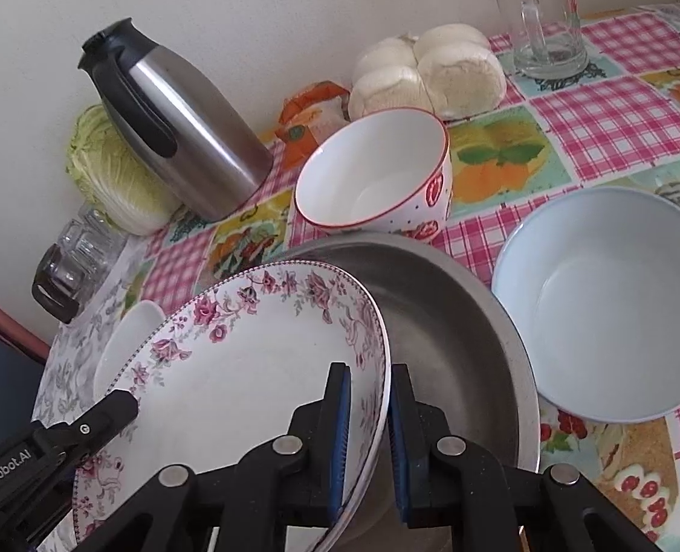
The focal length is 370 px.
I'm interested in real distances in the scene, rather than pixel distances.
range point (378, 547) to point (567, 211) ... 0.19 meters
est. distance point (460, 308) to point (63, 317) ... 0.65 meters
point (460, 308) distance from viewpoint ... 0.16 meters
